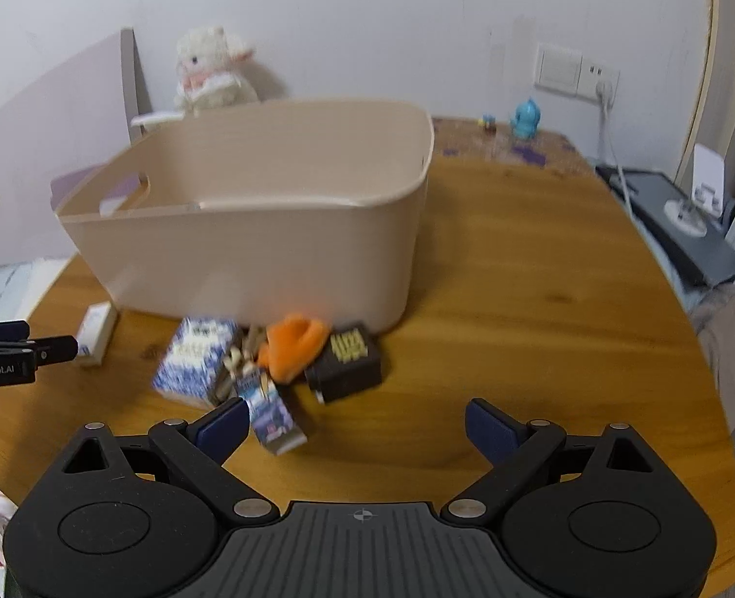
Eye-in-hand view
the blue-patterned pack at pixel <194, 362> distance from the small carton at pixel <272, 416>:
2.9 in
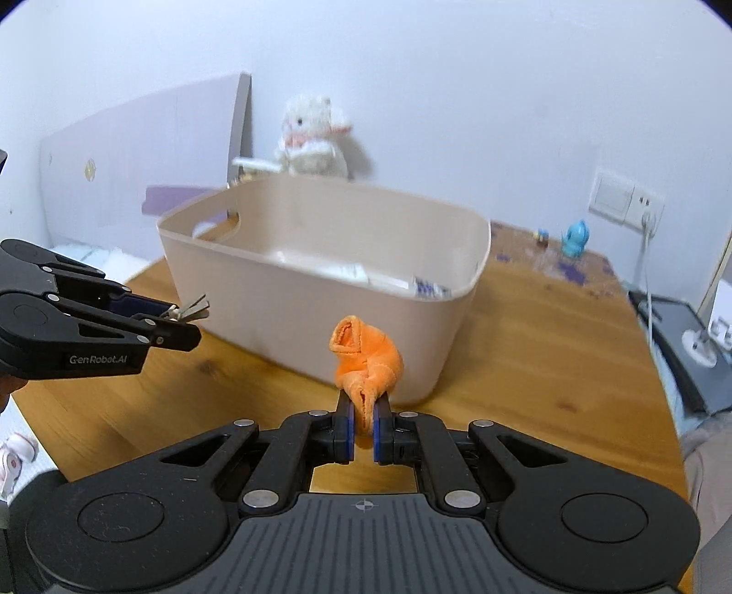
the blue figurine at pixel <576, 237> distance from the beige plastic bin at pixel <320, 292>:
21.6 in
